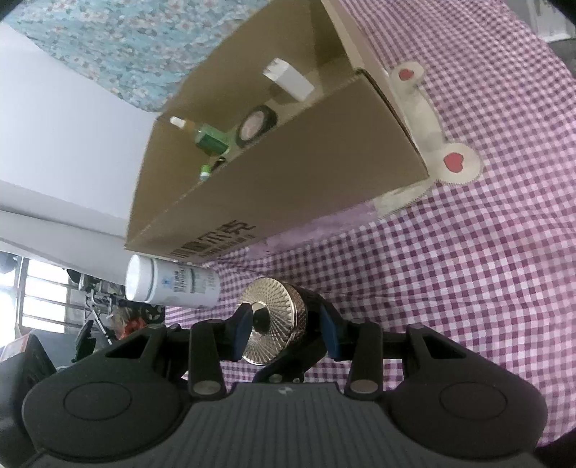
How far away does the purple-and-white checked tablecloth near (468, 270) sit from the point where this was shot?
It's about 0.137 m away.
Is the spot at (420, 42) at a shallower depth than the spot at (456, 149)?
no
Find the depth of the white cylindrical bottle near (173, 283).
0.255 m.
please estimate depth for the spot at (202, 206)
I'd estimate 0.189 m.
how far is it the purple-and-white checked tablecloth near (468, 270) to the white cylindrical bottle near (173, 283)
Just about 0.257 m.
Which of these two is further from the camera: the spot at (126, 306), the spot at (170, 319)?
I'd go with the spot at (126, 306).
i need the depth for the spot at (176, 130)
Its depth is about 0.358 m.
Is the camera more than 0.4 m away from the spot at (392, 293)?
no
